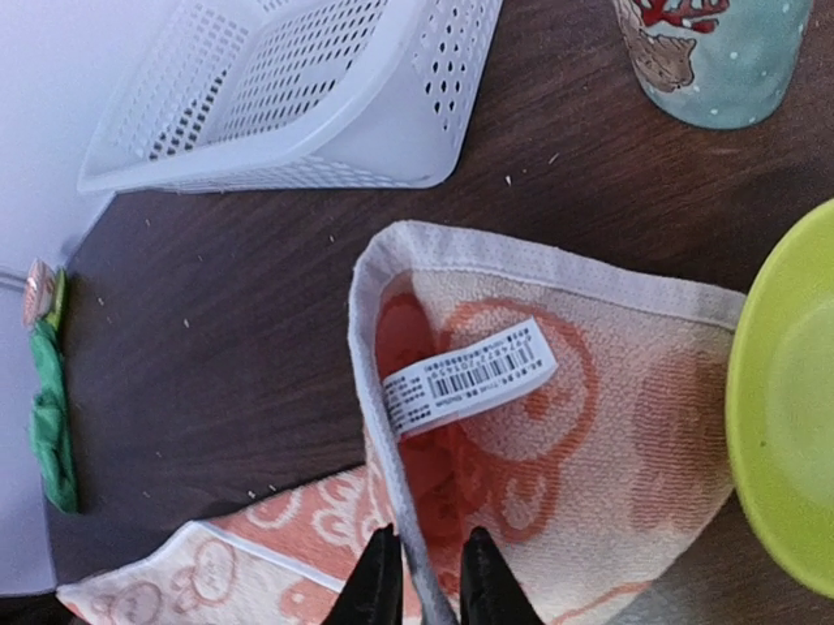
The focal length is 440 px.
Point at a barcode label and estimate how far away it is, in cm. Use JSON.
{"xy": [450, 387], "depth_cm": 11.9}
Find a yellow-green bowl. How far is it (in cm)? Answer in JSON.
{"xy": [779, 384], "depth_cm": 11.2}
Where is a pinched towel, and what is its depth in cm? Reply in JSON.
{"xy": [594, 475], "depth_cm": 13.1}
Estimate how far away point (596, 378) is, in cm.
13.8
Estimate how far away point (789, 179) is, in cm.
13.0
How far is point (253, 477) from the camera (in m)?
0.242
